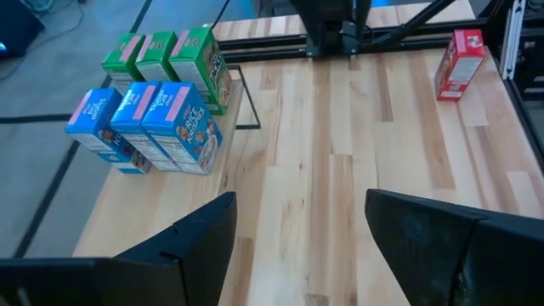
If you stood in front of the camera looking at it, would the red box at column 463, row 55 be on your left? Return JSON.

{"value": "yes"}

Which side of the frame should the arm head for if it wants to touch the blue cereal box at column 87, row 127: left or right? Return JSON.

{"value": "left"}

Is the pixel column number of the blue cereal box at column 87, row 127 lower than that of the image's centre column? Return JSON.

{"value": "yes"}

